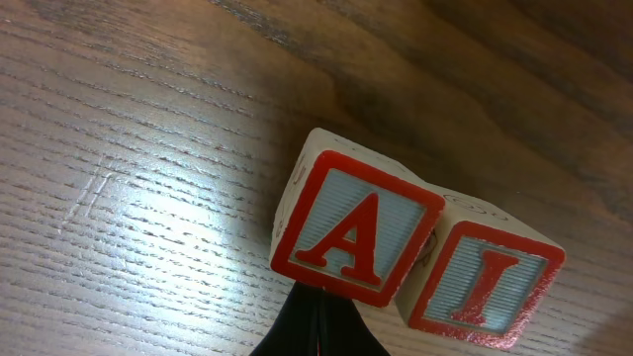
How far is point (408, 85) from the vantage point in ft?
0.290

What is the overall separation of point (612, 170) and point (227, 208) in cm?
12.0

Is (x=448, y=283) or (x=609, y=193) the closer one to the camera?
(x=448, y=283)

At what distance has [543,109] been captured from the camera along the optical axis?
0.304 ft

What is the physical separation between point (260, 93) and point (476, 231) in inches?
2.46

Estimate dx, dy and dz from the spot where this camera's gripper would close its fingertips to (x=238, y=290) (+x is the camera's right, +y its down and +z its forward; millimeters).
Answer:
(-24, 2, 9)

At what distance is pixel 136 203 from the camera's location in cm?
9.3

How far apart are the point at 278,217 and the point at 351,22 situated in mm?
54

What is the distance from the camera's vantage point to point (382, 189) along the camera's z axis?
0.215ft

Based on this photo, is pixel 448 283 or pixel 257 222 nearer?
pixel 448 283

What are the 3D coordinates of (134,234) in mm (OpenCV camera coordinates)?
(-54, 17, 96)

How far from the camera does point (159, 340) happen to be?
107mm

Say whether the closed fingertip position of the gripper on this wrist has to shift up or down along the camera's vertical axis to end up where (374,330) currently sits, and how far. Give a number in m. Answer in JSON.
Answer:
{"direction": "down", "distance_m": 0.019}

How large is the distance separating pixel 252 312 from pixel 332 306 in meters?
0.046

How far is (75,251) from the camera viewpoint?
0.096m

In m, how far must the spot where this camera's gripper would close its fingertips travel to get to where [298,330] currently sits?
0.032

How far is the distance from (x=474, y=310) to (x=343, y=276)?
0.105ft

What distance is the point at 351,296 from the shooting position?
7.3 cm

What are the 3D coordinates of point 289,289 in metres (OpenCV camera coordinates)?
(-0.008, 0.037, 0.105)

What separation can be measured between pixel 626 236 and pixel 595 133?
0.132 ft

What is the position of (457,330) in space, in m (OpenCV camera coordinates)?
(0.034, 0.036, 0.075)

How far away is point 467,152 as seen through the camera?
9.5cm

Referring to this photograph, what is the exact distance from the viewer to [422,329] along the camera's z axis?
0.244ft

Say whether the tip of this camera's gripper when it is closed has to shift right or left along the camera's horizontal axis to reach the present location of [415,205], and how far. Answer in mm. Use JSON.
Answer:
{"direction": "right", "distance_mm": 22}
